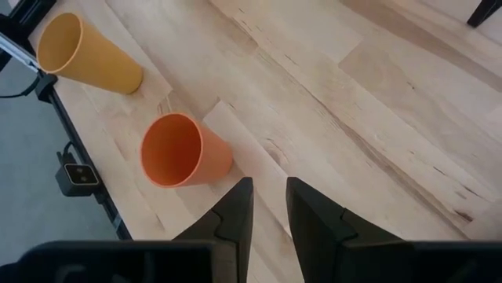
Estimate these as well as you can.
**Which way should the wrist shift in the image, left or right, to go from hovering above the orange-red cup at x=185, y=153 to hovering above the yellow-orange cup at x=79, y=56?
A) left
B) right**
A

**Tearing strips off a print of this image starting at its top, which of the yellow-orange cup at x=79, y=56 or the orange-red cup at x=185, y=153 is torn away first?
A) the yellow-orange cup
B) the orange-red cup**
A

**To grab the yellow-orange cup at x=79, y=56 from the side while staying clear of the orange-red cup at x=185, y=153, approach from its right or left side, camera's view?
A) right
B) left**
B

